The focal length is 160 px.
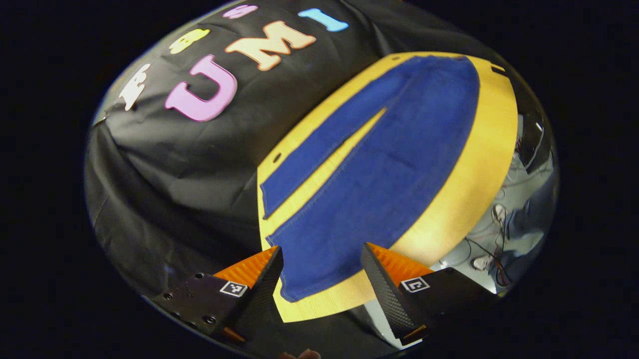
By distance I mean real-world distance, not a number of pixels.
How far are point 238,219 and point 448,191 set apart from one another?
89.9 centimetres

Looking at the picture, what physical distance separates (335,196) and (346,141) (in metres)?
0.159

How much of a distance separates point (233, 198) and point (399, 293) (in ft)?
2.672

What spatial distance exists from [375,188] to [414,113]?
192mm

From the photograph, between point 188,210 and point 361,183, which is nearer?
point 361,183

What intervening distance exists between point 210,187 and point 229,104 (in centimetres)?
43.6

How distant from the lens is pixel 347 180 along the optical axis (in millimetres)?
279

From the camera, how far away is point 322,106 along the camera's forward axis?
0.631m

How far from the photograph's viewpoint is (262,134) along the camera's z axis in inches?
25.16

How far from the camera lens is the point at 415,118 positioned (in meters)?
0.237

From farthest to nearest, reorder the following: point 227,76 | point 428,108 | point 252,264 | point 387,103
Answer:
point 227,76 > point 387,103 > point 428,108 > point 252,264

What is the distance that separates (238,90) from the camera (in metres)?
0.480

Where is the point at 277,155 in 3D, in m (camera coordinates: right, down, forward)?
(-0.176, -0.131, 0.633)

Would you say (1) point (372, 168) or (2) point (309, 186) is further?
(2) point (309, 186)

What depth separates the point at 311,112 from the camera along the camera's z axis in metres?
0.673

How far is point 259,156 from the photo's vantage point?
0.689 meters

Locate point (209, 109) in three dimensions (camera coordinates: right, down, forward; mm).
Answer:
(-444, -335, 462)

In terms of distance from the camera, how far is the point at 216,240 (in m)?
0.547

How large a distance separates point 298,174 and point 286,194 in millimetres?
69

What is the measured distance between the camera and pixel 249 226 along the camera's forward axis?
30.97 inches

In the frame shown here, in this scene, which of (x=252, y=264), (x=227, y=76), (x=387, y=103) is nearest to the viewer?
(x=252, y=264)

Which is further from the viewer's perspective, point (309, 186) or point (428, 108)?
point (309, 186)

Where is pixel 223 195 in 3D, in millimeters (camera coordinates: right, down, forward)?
(-476, 67, 683)
